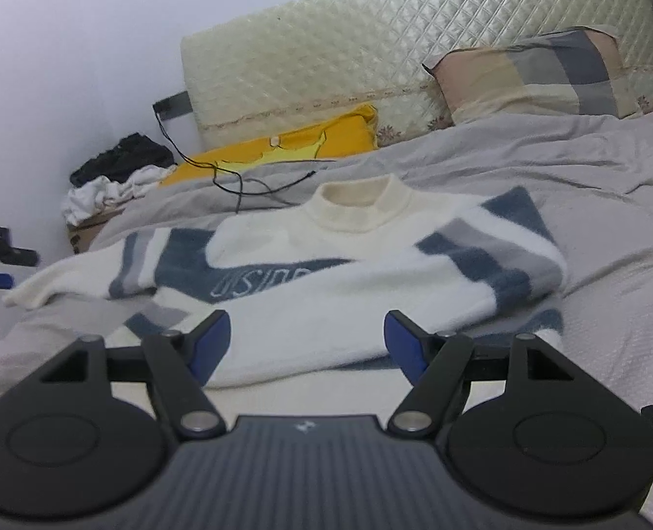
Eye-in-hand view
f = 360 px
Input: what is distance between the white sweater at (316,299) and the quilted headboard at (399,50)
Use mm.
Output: 963 millimetres
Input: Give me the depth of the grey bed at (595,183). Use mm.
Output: 498 millimetres
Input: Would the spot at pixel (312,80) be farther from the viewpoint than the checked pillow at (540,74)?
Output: Yes
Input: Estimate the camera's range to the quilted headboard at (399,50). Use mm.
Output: 991 millimetres
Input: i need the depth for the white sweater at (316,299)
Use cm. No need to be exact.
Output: 39 centimetres
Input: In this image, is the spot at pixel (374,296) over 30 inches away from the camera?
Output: No
